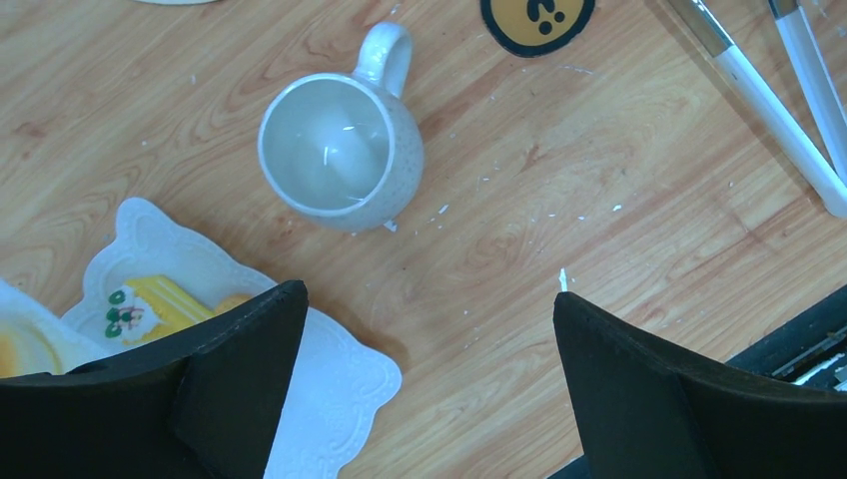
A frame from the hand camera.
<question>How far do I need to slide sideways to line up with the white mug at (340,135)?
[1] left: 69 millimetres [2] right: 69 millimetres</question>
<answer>[1] left: 69 millimetres</answer>
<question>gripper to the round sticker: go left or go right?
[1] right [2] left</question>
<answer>[1] right</answer>
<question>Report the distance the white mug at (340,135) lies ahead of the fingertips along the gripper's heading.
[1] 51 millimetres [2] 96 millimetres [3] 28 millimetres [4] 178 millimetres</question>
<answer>[4] 178 millimetres</answer>
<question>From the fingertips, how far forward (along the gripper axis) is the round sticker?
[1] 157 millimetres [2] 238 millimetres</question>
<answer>[2] 238 millimetres</answer>
